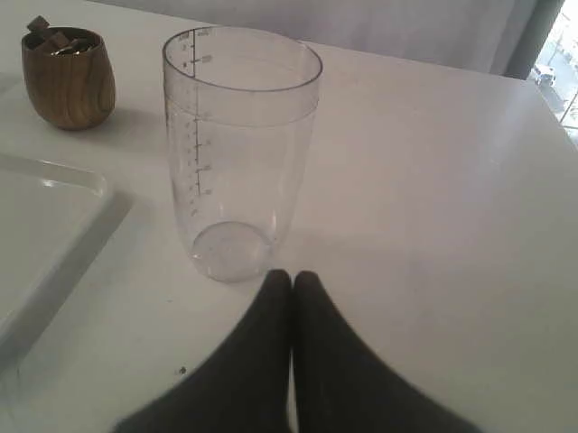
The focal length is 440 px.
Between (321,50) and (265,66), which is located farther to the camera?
(321,50)

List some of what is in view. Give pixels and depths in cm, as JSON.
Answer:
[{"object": "wooden cup", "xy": [68, 78], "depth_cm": 38.7}, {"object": "measuring cup", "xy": [237, 149], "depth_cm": 23.2}]

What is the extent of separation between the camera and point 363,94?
0.59 meters

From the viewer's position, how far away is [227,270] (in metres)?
0.31

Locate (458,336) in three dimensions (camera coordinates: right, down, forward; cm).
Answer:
(11.6, 9.5, 30.7)

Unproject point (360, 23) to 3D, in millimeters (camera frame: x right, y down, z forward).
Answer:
(116, -276, 710)

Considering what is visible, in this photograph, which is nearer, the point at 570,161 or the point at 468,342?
the point at 468,342

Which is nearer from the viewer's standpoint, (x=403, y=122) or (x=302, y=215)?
(x=302, y=215)

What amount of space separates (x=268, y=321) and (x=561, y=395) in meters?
0.28

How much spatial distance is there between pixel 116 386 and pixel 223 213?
0.11 meters

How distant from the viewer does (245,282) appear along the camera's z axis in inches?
12.62

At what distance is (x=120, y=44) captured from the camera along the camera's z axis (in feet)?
2.01

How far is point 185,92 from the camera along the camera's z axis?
0.702 feet

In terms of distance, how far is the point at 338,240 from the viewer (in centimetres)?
36.6

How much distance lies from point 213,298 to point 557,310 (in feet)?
0.84

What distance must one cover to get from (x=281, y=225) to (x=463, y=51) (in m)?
0.56

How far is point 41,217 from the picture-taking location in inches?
13.57

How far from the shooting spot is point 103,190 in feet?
1.24
